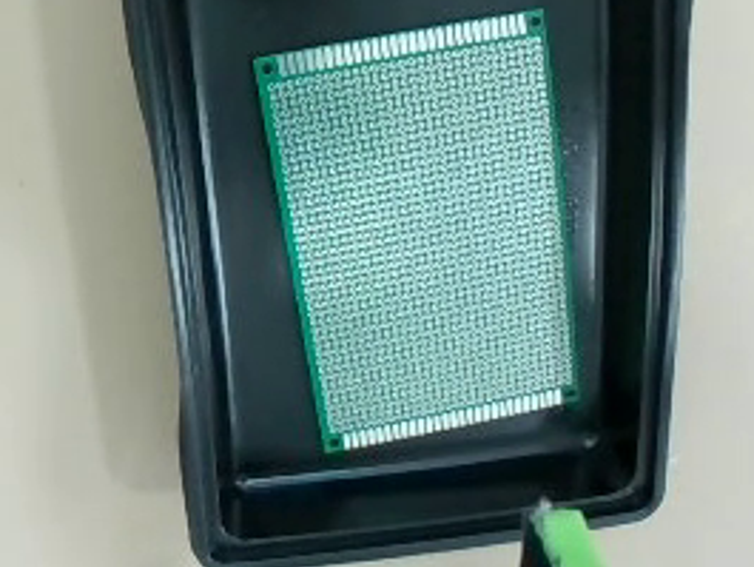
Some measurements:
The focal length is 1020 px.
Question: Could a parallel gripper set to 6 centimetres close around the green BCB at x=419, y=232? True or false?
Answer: False

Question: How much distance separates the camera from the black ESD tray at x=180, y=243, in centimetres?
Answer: 25.0 centimetres

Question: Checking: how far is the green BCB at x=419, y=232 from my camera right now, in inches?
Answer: 11.1 inches

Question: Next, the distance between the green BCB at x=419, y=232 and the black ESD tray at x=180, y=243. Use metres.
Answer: 0.072 metres

